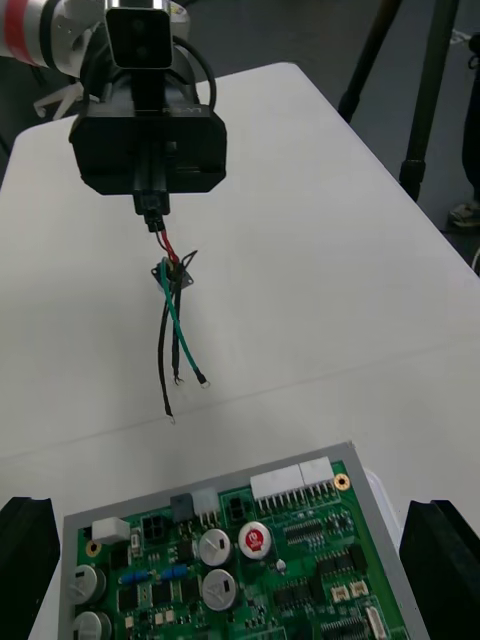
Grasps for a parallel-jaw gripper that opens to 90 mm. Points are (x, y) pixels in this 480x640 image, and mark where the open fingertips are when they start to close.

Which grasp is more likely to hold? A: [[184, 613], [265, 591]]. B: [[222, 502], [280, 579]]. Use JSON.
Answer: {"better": "A", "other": "slips"}

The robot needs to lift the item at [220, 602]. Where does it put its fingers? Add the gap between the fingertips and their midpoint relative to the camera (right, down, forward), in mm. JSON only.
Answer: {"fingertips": [[192, 532], [251, 612]], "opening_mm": 52, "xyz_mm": [-8, 140, 220]}

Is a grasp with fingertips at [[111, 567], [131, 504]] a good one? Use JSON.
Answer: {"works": true}

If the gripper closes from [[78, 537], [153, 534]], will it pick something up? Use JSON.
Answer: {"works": true}

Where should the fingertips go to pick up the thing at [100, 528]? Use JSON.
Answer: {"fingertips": [[113, 567], [126, 503]]}

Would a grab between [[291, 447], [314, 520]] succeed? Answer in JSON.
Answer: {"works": true}

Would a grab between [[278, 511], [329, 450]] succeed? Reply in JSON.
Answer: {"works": false, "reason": "slips"}

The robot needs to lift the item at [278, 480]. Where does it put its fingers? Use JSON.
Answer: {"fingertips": [[283, 452], [303, 521]]}

